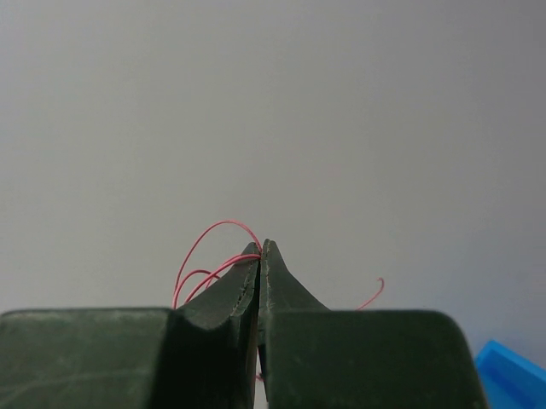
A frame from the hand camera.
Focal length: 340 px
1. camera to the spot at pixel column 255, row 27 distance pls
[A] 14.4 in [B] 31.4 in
[A]
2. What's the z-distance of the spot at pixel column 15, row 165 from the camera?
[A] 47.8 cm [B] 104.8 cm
[A]
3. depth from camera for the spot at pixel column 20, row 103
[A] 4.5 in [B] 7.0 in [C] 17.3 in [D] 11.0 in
[C]
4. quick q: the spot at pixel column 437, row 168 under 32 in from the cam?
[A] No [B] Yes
[B]
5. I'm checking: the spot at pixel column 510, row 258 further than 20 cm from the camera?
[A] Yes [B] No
[A]
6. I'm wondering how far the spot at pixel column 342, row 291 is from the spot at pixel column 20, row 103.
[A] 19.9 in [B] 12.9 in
[A]
